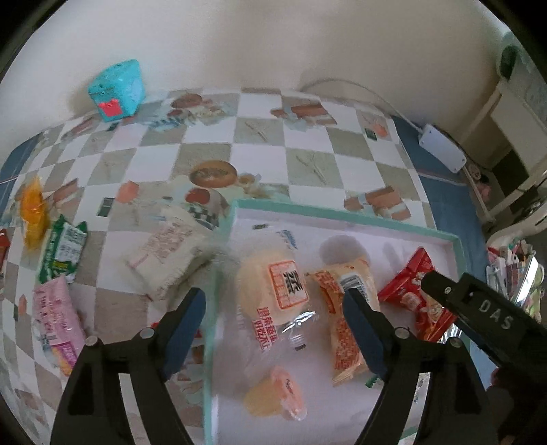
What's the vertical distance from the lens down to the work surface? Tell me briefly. It's 18.0 cm up.
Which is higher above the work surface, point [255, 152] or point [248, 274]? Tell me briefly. Point [248, 274] is higher.
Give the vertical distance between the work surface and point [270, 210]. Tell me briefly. It's 1.9 cm up.
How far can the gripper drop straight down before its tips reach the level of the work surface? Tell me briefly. I'd estimate 4.8 cm.
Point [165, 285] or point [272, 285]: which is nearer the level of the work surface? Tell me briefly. Point [165, 285] is lower.
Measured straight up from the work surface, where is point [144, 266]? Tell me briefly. Its height is 1.9 cm.
